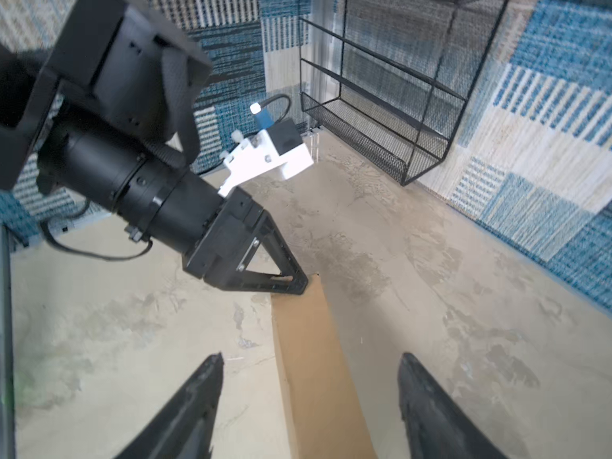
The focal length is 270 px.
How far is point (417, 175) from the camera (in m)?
0.496
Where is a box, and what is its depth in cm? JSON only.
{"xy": [304, 356], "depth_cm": 20.7}
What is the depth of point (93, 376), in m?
0.336
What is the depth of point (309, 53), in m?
0.704
